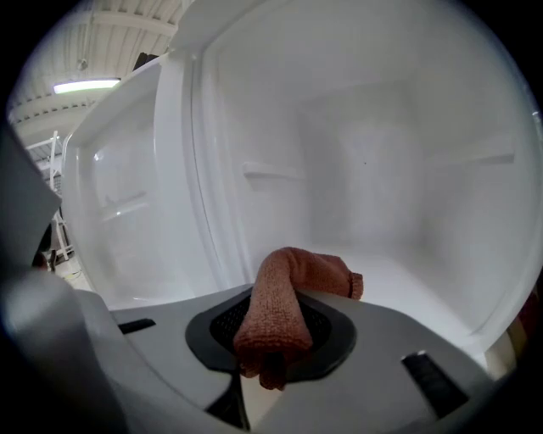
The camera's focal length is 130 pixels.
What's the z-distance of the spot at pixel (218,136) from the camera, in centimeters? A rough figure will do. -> approximately 9 centimeters
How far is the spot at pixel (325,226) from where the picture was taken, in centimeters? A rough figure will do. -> approximately 20 centimeters
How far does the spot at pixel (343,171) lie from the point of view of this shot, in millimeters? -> approximately 176 millimeters
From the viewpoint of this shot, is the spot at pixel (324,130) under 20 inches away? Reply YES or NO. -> YES
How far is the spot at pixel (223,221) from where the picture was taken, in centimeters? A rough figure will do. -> approximately 11 centimeters
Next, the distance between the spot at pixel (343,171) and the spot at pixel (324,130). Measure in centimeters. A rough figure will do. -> approximately 7 centimeters
